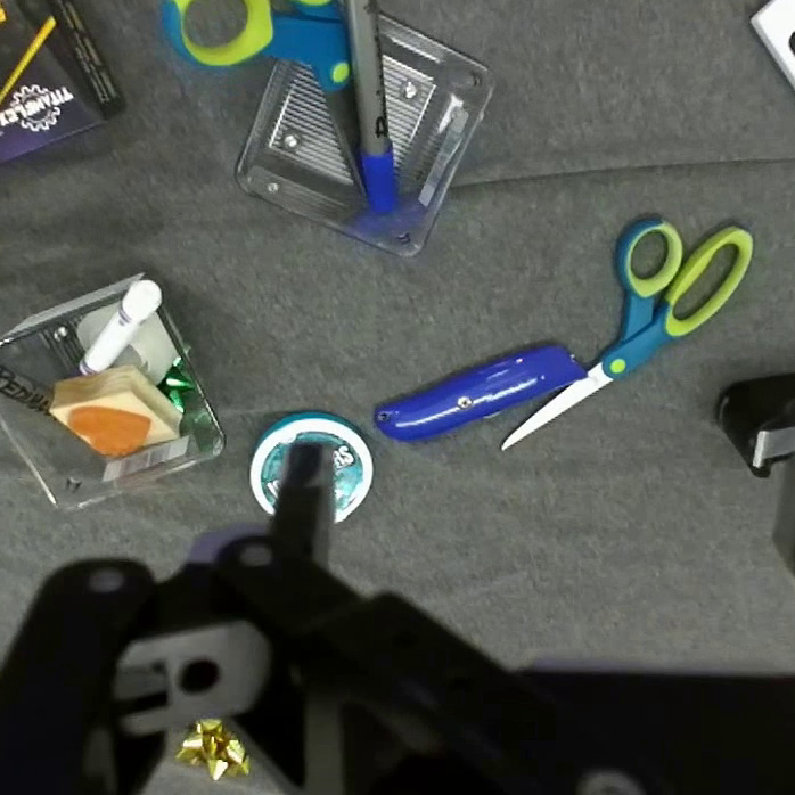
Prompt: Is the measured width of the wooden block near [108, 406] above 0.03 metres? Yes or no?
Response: Yes

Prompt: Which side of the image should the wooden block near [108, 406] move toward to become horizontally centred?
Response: right

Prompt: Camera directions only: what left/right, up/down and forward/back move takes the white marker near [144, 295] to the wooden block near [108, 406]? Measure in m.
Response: 0.034 left, 0.053 down, 0.049 forward

